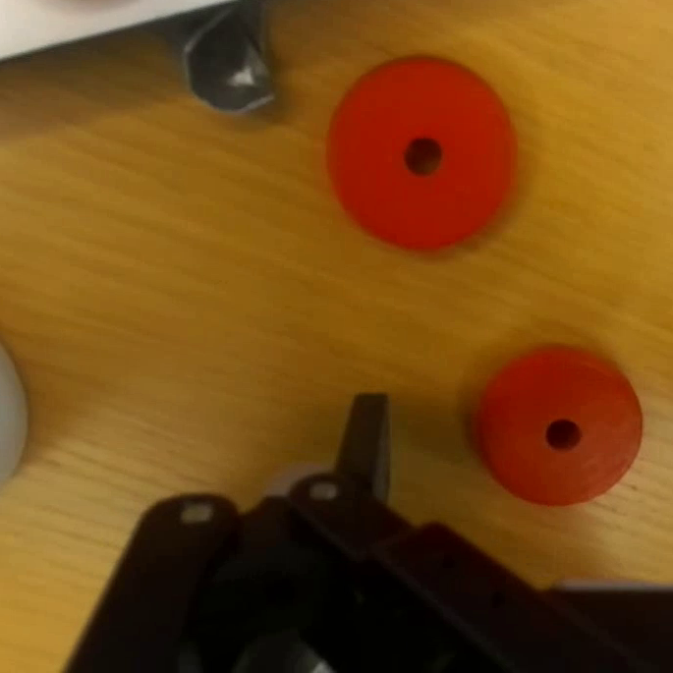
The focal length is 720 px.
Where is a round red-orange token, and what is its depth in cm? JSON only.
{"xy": [420, 143], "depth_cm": 13.9}
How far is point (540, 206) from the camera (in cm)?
15.2
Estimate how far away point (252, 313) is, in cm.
15.7
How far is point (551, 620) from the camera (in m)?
0.079
